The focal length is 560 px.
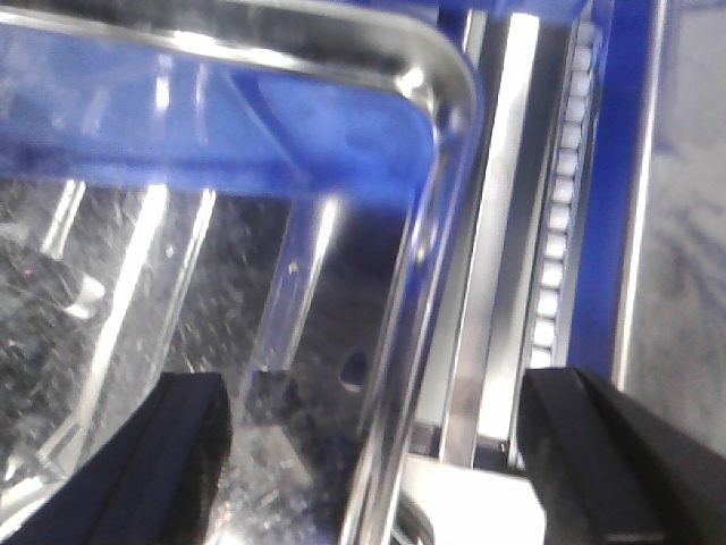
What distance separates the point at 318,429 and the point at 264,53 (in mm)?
138

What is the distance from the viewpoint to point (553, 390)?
0.327ft

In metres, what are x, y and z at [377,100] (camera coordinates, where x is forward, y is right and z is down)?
(0.185, 0.005, -0.051)

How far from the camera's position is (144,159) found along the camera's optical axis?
0.23 m

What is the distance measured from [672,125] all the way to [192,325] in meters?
0.20

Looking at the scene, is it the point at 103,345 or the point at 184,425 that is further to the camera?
the point at 103,345

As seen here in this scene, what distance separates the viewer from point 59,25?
0.18m

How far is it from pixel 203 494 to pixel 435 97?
0.444 ft

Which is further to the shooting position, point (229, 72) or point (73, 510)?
point (229, 72)

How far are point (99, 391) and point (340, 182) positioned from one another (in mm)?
131

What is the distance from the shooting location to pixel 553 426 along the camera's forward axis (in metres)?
0.09

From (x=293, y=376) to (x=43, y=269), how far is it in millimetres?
115

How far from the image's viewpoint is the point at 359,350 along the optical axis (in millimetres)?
224

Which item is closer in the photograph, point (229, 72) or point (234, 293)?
point (229, 72)

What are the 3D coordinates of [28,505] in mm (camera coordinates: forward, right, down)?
(219, -130, 98)

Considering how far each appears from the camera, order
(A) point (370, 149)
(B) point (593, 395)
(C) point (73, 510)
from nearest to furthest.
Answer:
(C) point (73, 510), (B) point (593, 395), (A) point (370, 149)

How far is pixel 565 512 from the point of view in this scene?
8.3 centimetres

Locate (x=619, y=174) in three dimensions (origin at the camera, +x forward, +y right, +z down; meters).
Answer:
(0.214, 0.098, -0.030)

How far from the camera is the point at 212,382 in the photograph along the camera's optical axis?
0.10 m

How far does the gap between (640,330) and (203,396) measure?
0.16 metres

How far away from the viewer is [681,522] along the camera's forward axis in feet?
0.22

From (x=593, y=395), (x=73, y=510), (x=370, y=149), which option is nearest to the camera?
(x=73, y=510)

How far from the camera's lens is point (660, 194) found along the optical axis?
205 millimetres
